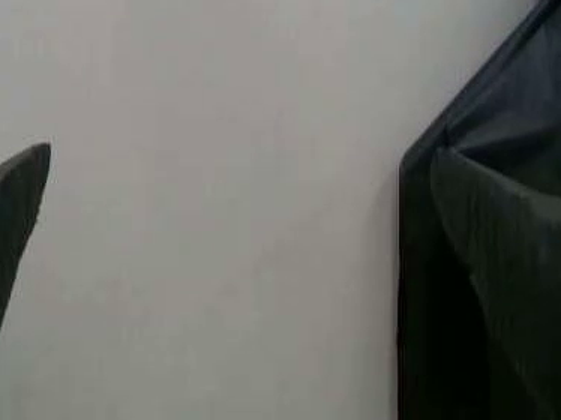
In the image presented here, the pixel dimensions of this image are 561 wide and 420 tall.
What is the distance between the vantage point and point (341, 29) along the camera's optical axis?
1.449 feet

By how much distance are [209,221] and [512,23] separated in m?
0.300

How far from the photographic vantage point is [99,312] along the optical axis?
0.486m

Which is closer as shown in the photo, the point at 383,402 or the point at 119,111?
the point at 119,111

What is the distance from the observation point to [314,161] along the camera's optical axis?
0.466 metres

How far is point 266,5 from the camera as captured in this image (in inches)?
16.98

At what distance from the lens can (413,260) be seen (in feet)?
1.532

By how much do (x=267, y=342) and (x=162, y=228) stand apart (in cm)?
13.7

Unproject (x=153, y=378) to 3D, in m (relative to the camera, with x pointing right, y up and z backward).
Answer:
(-0.133, -0.132, -0.505)

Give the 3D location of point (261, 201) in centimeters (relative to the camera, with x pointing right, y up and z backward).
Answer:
(-1.9, 0.7, -47.2)

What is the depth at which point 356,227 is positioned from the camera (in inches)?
19.03

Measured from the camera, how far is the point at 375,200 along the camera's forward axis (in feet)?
1.571

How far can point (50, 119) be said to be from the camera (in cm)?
43.7

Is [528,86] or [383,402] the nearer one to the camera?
[528,86]

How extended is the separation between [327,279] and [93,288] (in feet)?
0.771

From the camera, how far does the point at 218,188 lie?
0.466 metres

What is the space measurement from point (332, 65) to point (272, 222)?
0.408 feet

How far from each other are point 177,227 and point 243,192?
2.75 inches

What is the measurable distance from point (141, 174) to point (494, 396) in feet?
1.190

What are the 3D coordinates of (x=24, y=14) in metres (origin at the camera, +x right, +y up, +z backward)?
(-0.237, 0.137, -0.413)
